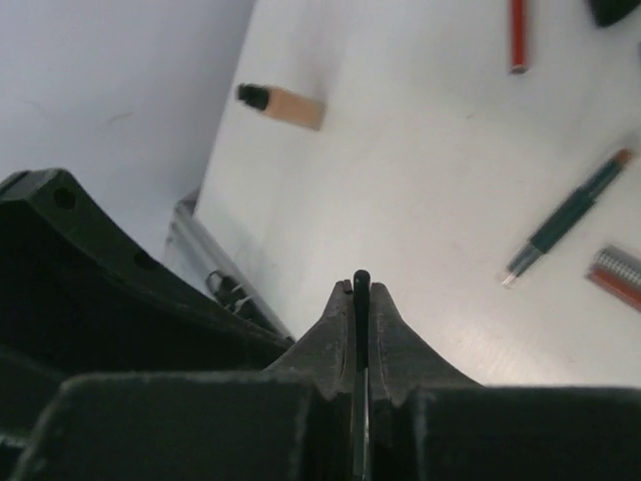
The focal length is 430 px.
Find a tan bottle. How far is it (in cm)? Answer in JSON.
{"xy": [288, 107], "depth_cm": 44.6}
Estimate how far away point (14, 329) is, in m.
0.13
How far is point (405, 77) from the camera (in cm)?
40.4
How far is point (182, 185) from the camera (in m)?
0.73
